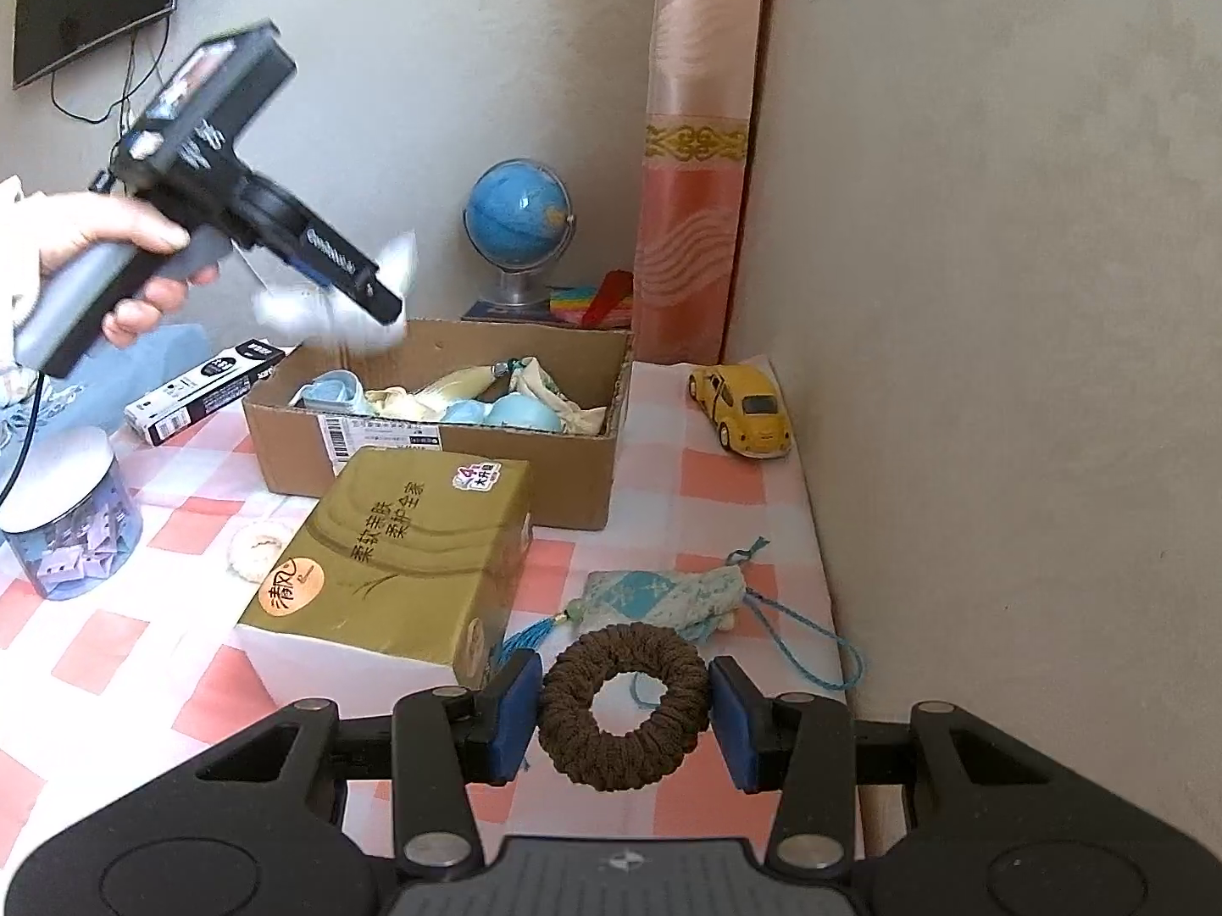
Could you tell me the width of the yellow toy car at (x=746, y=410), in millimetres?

Roughly 51 millimetres.

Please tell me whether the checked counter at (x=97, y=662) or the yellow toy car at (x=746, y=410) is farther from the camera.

It would be the yellow toy car.

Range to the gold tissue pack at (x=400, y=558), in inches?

Depth: 9.6 inches.

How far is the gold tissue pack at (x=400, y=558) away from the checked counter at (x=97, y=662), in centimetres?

Close to 20.3 centimetres.

